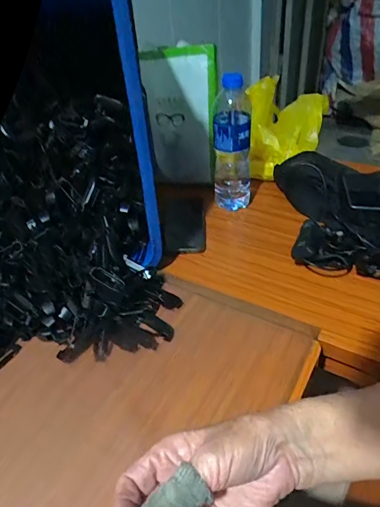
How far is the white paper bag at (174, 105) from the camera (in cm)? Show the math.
Edges: (181, 42), (181, 183)
Actual size ≈ 26.6 cm
Size in the image = 183 - 42 = 141 px
Focal length ≈ 400 px
Distance from the camera = focal length * actual size / size in the image = 400 * 26.6 / 141 = 75.5 cm
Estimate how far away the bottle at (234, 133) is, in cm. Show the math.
Edges: (232, 72), (231, 211)
Actual size ≈ 23.7 cm
Size in the image = sqrt((232 - 231)^2 + (211 - 72)^2) = 139 px
Distance from the camera = focal length * actual size / size in the image = 400 * 23.7 / 139 = 68.2 cm
